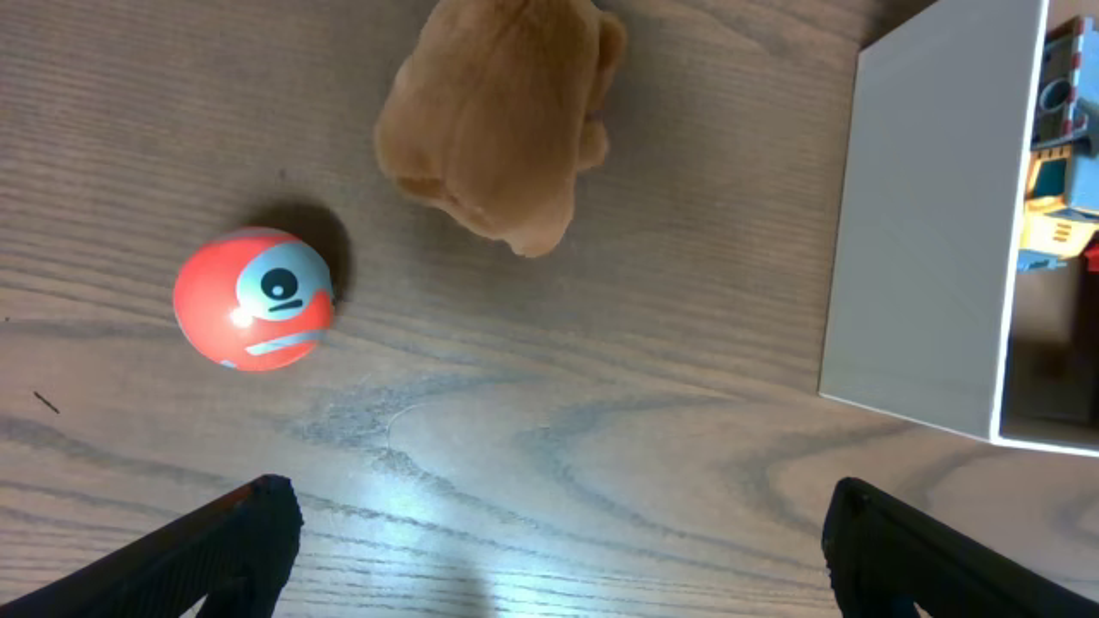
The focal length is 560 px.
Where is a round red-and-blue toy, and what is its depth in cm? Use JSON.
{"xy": [253, 294], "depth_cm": 20.7}
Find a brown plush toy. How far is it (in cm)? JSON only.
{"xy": [490, 131], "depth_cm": 20.0}
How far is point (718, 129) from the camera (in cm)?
28.8
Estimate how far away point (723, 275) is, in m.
0.29
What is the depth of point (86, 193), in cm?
24.9
